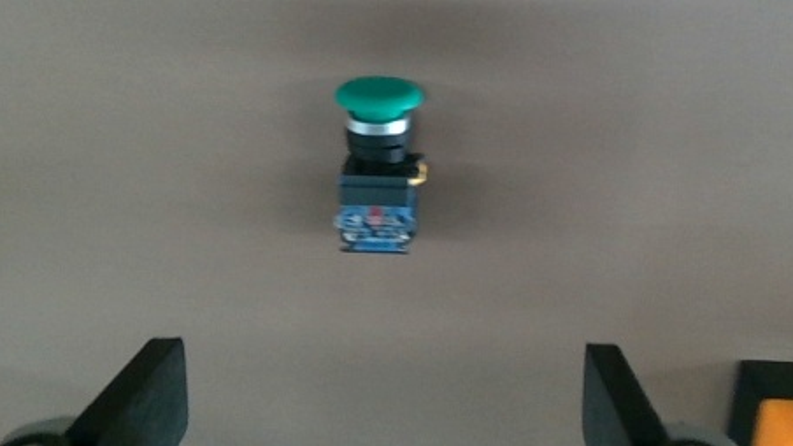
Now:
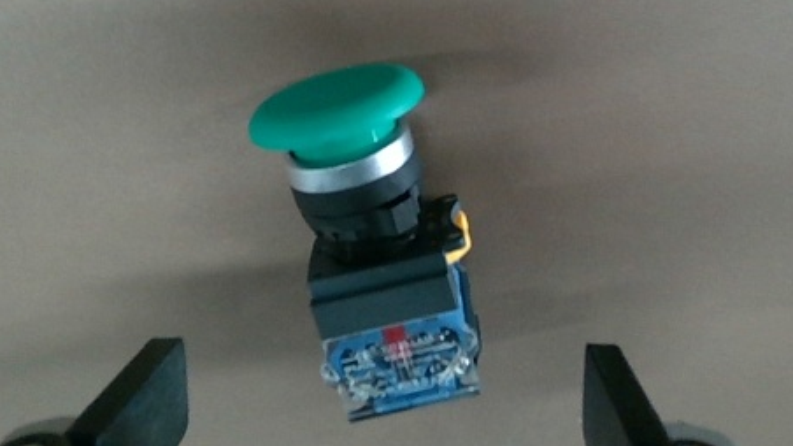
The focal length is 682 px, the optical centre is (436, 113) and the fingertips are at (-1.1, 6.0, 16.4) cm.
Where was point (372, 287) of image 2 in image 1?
[370, 185]
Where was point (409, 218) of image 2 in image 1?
[398, 157]
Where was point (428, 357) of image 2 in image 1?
[388, 227]
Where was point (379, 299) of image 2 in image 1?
[372, 192]
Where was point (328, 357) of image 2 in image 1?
[339, 214]
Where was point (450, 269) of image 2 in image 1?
[410, 187]
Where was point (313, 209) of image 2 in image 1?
[353, 140]
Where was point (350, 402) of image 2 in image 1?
[343, 241]
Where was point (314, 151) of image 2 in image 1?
[362, 114]
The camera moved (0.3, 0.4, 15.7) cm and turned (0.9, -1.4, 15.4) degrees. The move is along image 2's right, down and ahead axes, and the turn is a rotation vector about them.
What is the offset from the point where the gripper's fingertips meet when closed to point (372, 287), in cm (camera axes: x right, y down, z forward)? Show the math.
In image 1: (370, 185)
Lens distortion: small
Corrected for the turn = (370, 185) rotated by (-0.9, 1.4, -15.4) degrees = (409, 208)
Disparity in y = 208 − 287 = -79 px
Pixels from centre = 208 − 113 = 95 px
Depth = (focal length × move down − pixels from centre × move ahead) / disparity = (682 × 0.4 − 95 × 15.7) / (-79) = (272.8 − 1491.5) / (-79) = -1218.7 / (-79) = 15.4 cm
Right of the camera = (x − centre x) × depth / focal length = (372 − 436) × 15.4 / 682 = -1.4 cm
Down from the camera = (y − centre y) × depth / focal length = (287 − 113) × 15.4 / 682 = 3.9 cm
From the fingertips = (right, down, depth) − fingertips = (-1.4, 3.9, 15.4) − (-1.1, 6.0, 16.4) = (-0.3, -2.1, -1.0) cm
Between the fingers? no
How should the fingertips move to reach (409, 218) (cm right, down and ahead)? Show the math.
In image 1: (398, 157)
Lens distortion: small
Corrected for the turn = (398, 157) rotated by (-0.9, 1.4, -15.4) degrees = (429, 174)
Disparity in y = 174 − 218 = -44 px
Pixels from centre = 174 − 113 = 61 px
Depth = (focal length × move down − pixels from centre × move ahead) / disparity = (682 × 0.4 − 61 × 15.7) / (-44) = (272.8 − 957.7) / (-44) = -684.9 / (-44) = 15.6 cm
Right of the camera = (x − centre x) × depth / focal length = (409 − 436) × 15.6 / 682 = -0.6 cm
Down from the camera = (y − centre y) × depth / focal length = (218 − 113) × 15.6 / 682 = 2.4 cm
From the fingertips = (right, down, depth) − fingertips = (-0.6, 2.4, 15.6) − (-1.1, 6.0, 16.4) = (0.5, -3.6, -0.8) cm
Between the fingers? no
